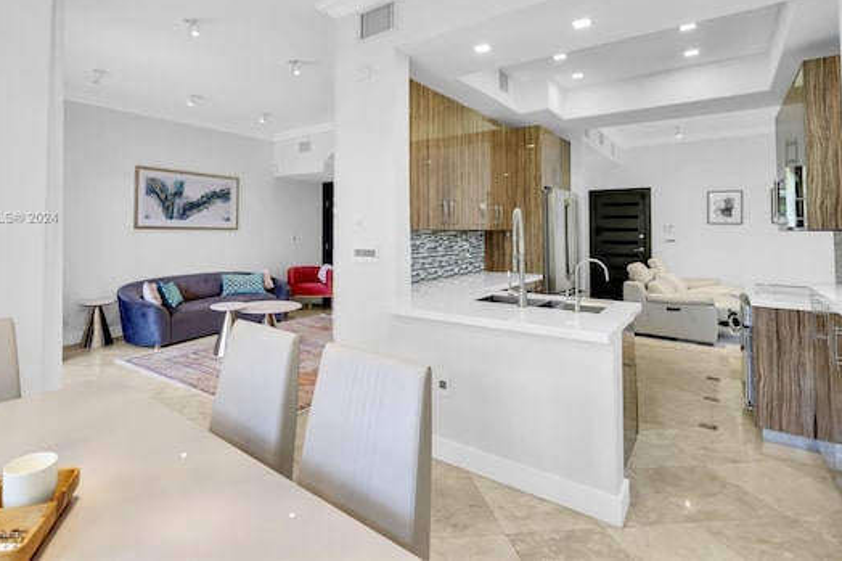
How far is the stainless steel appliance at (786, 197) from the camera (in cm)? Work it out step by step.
Opposite edges: (790, 163), (790, 230)
True span ~ 38.5 cm
Span in the image = 230 - 163 = 67 px
Focal length ~ 460 px
Distance from the camera = focal length * true span / span in the image = 460 * 38.5 / 67 = 264.3 cm
